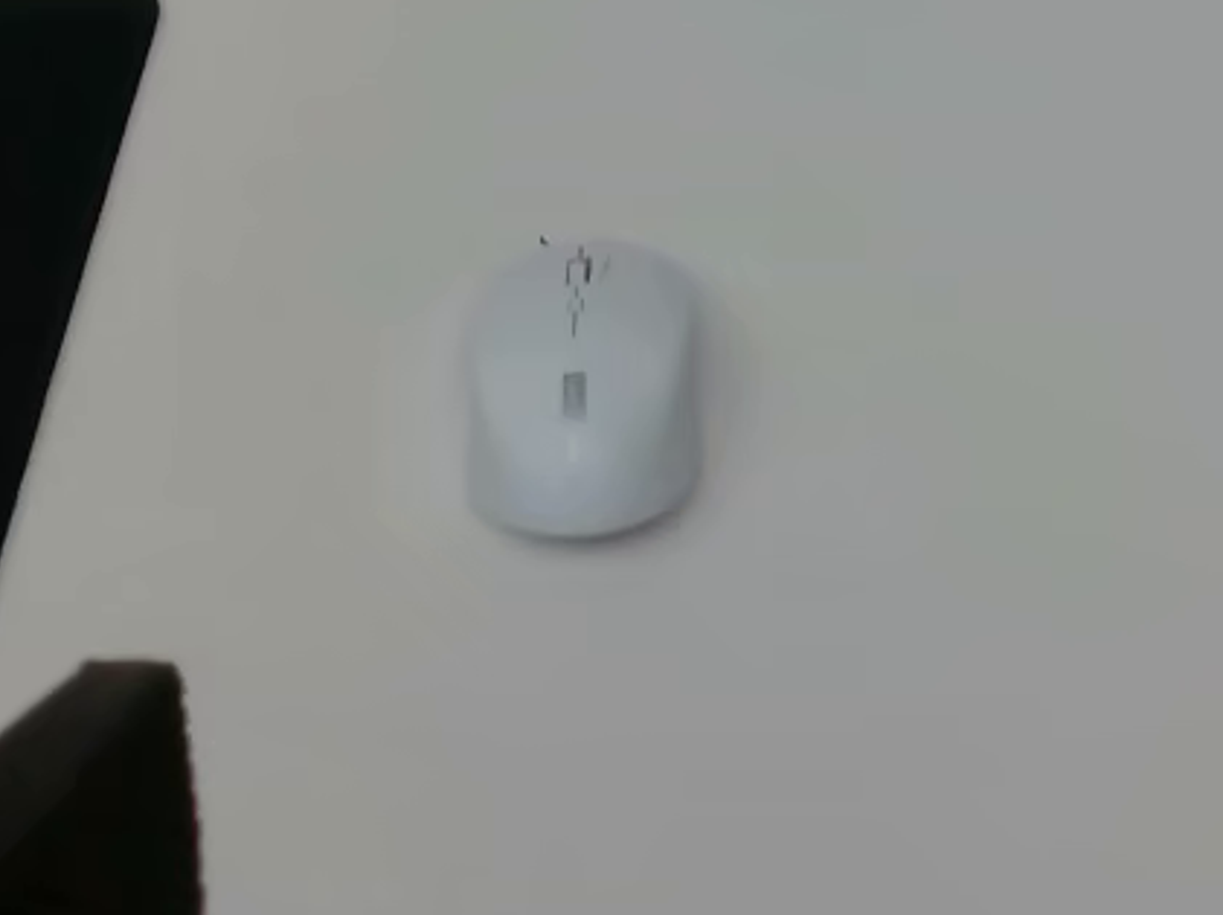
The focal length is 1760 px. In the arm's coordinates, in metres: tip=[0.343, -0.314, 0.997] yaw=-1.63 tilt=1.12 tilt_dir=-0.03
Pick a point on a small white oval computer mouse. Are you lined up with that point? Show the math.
Small white oval computer mouse: pixel (579, 408)
Going straight down, the gripper lands: below the image
Gap right in the image ≈ -0.032 m
Gap up in the image ≈ 0.205 m
Image right, in the arm's axes = (cos(yaw), sin(yaw)) = (cos(-1.63), sin(-1.63)) = (-0.059, -0.998)
Image up, in the arm's axes = (-sin(yaw), cos(yaw)) = (0.998, -0.059)
Move = gap right * image right + gap up * image up = -0.032 * (-0.059, -0.998) + 0.205 * (0.998, -0.059) = (0.206, 0.020) m
New position = tip + move = (0.343, -0.314) + (0.206, 0.020) = (0.549, -0.294) m
Length of the move = sqrt(0.206^2 + 0.020^2) = 0.207 m
Lined up (within 0.02 m)? 0.207 >= 0.02, so no
